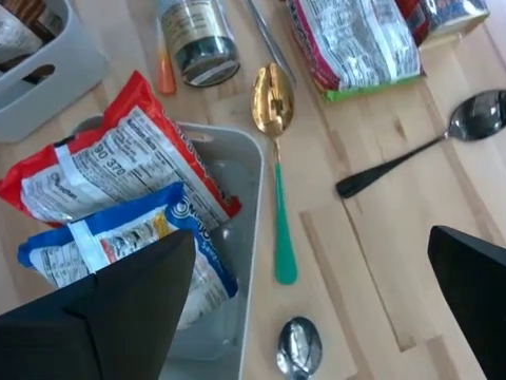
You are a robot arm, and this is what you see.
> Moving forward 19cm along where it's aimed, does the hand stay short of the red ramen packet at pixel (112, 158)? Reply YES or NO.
NO
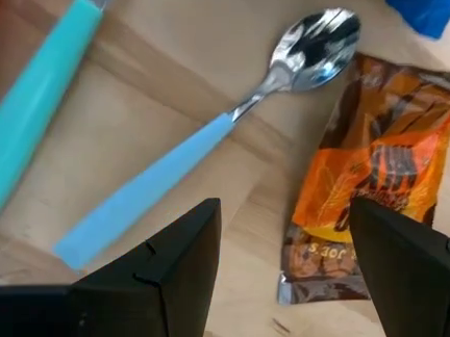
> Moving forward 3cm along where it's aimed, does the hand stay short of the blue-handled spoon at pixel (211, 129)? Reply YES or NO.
YES
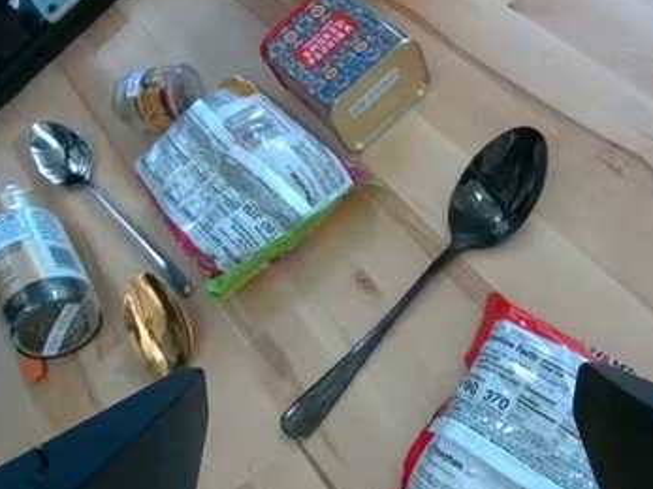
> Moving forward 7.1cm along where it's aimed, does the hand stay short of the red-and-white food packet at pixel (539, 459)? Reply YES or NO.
YES
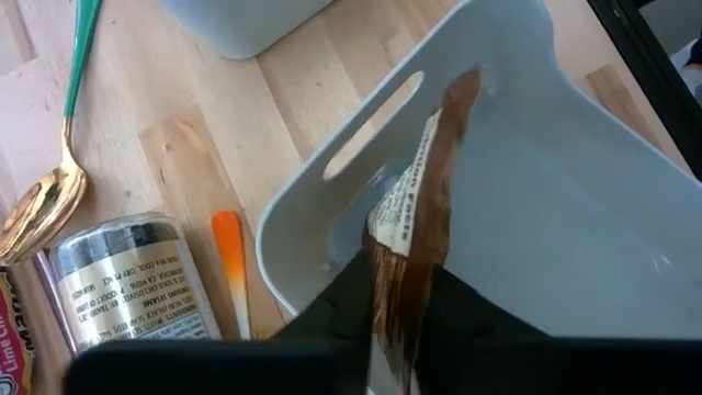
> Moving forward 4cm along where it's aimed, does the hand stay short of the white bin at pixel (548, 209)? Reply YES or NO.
YES
